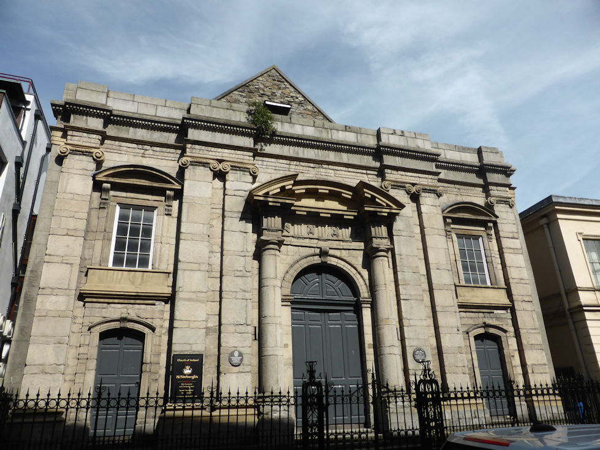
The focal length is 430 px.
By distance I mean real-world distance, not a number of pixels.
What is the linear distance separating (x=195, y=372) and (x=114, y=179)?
5887mm

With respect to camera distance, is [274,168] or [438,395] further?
[274,168]

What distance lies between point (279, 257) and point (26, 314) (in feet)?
21.5

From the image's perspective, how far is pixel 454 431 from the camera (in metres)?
11.2

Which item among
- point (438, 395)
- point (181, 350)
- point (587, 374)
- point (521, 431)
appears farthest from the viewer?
point (587, 374)

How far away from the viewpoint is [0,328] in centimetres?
1400

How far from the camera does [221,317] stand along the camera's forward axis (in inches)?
454

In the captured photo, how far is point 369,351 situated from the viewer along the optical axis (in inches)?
496

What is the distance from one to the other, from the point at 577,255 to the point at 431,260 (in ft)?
26.3

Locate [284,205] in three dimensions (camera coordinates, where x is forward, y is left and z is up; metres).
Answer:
(12.98, 0.46, 0.58)

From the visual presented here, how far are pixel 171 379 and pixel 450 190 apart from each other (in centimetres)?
1148

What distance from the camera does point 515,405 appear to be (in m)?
13.2

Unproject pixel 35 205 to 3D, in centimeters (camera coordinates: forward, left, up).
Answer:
(2167, 1319, 96)

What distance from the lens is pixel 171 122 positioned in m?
13.5

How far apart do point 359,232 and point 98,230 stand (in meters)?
7.80

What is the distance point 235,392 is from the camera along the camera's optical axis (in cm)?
1085

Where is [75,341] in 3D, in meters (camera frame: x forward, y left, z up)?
(10.69, 5.54, -2.88)

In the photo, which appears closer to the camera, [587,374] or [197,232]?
[197,232]

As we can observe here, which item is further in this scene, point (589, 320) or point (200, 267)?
point (589, 320)

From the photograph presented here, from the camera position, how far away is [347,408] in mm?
12297

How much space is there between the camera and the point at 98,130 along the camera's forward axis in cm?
1262

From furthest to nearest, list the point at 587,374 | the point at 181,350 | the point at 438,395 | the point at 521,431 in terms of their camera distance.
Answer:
the point at 587,374 → the point at 181,350 → the point at 438,395 → the point at 521,431

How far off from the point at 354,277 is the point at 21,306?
8926 mm
